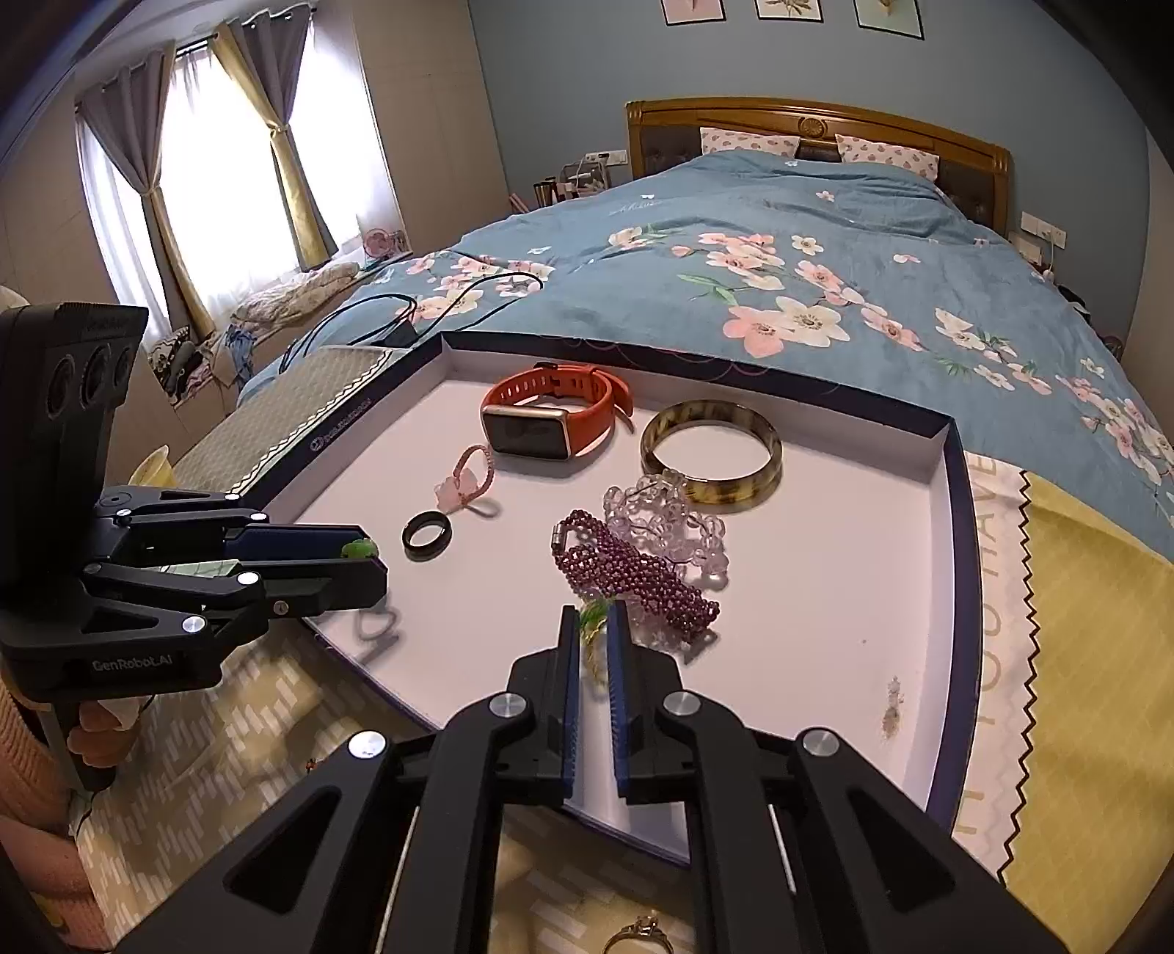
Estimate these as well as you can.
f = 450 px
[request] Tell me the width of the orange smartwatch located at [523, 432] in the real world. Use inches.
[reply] Around 2.4 inches, I'd say.
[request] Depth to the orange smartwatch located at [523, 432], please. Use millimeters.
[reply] About 199 millimeters from the camera.
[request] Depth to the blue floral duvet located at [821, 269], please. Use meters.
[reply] Looks like 0.555 meters.
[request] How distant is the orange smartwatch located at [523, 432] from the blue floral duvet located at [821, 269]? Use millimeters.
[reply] My estimate is 621 millimeters.
